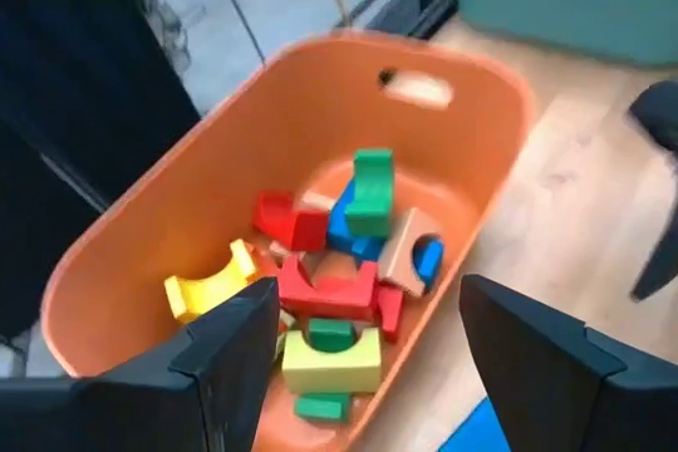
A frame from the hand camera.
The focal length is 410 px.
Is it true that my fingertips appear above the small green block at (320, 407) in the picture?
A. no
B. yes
B.
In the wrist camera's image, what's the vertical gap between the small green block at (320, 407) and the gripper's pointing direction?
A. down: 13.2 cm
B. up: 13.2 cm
A.
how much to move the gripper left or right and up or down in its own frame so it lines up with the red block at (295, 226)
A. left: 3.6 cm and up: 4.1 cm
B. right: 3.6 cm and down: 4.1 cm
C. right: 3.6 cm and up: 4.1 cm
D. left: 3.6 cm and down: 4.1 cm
D.
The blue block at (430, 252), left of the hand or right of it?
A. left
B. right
B.
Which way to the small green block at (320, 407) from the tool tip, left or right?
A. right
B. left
B.
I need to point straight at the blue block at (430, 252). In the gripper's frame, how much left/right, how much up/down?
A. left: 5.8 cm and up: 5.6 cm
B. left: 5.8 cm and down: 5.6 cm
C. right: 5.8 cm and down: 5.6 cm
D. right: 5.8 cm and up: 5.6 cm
C.
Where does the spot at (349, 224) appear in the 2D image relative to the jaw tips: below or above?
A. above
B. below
A.
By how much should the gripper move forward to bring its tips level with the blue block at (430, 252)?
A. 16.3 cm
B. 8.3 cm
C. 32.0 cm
A.
